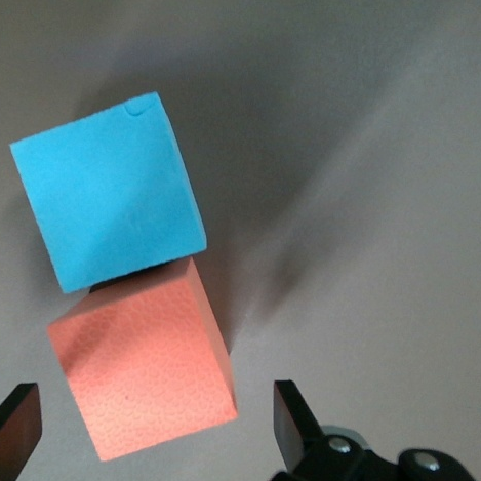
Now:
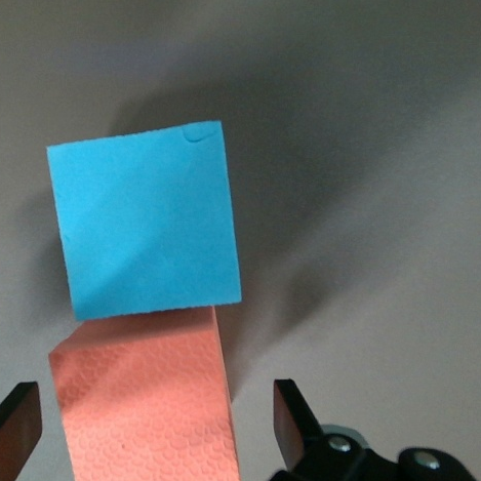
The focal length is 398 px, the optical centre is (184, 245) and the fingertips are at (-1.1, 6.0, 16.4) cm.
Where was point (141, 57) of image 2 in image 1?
[87, 53]
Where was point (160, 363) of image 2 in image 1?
[144, 317]
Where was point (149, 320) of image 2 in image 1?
[130, 283]
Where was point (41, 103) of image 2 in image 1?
[4, 111]
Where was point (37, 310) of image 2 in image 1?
[37, 302]
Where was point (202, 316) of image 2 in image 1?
[175, 270]
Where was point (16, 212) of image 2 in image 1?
[1, 216]
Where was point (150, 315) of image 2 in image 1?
[129, 277]
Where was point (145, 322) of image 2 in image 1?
[127, 286]
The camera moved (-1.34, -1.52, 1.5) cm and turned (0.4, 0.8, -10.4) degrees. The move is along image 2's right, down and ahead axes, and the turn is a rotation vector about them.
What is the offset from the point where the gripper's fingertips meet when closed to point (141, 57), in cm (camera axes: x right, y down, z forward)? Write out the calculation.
Match in image 1: (87, 53)
Lens distortion: small
Without the rotation = (87, 53) rotated by (-0.4, -0.8, 10.4) degrees = (118, 41)
Parallax in x = 118 − 141 = -23 px
Pixels from centre = 118 − 184 = -66 px
Depth = (focal length × move right − pixels from centre × move ahead) ÷ parallax = (398 × (-1.34) − (-66) × 1.5) ÷ (-23) = (-533.32 − (-99)) ÷ (-23) = -434.32 ÷ (-23) = 18.9 cm
Right of the camera = (x − centre x) × depth ÷ focal length = (141 − 184) × 18.9 ÷ 398 = -2.0 cm
Down from the camera = (y − centre y) × depth ÷ focal length = (57 − 245) × 18.9 ÷ 398 = -8.9 cm
From the fingertips = (right, down, depth) − fingertips = (-2.0, -8.9, 18.9) − (-1.1, 6.0, 16.4) = (-0.9, -14.9, 2.5) cm
Would closing now pinch that exact spot? no
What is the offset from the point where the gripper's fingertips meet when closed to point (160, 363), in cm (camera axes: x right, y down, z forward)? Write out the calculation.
Match in image 1: (144, 317)
Lens distortion: small
Without the rotation = (144, 317) rotated by (-0.4, -0.8, 10.4) degrees = (126, 311)
Parallax in y = 311 − 363 = -52 px
Pixels from centre = 311 − 245 = 66 px
Depth = (focal length × move down − pixels from centre × move ahead) ÷ parallax = (398 × (-1.52) − 66 × 1.5) ÷ (-52) = (-604.96 − 99) ÷ (-52) = -703.96 ÷ (-52) = 13.5 cm
Right of the camera = (x − centre x) × depth ÷ focal length = (160 − 184) × 13.5 ÷ 398 = -0.8 cm
Down from the camera = (y − centre y) × depth ÷ focal length = (363 − 245) × 13.5 ÷ 398 = 4.0 cm
From the fingertips = (right, down, depth) − fingertips = (-0.8, 4.0, 13.5) − (-1.1, 6.0, 16.4) = (0.3, -2.0, -2.9) cm
Would closing now pinch that exact spot? no
